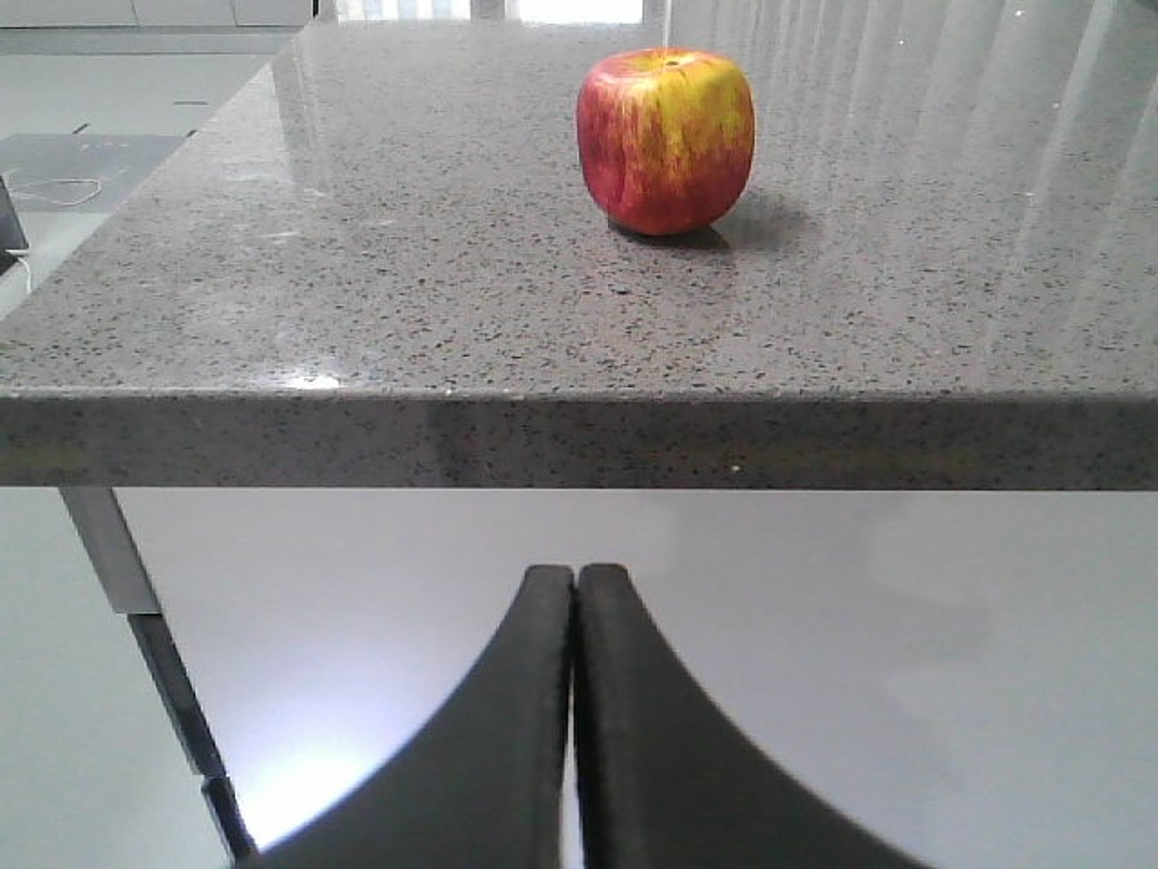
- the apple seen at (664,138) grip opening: 7.0 cm.
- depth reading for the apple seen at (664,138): 33.8 cm.
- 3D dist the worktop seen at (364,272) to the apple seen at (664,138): 12.6 cm.
